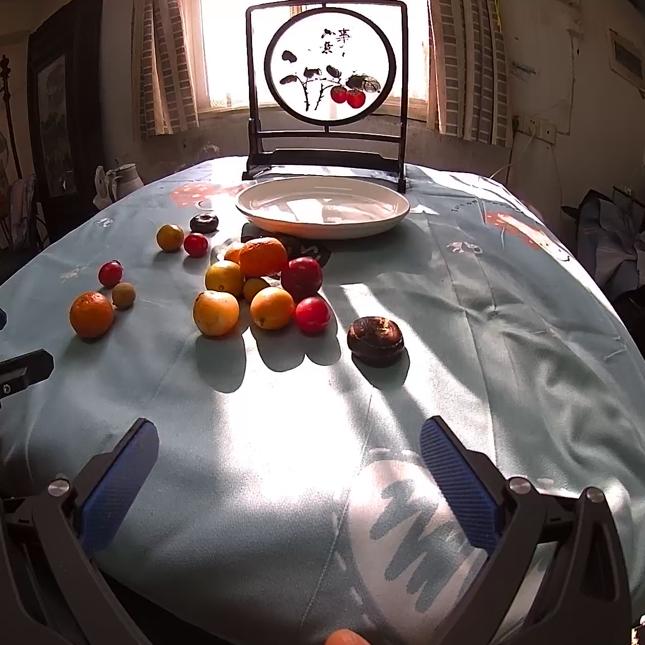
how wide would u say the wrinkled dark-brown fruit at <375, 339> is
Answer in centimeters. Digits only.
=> 4.2
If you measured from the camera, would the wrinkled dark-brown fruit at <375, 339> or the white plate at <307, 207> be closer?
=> wrinkled dark-brown fruit
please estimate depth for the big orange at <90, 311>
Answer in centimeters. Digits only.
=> 25.0
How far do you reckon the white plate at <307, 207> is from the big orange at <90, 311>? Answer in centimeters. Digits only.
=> 35.4
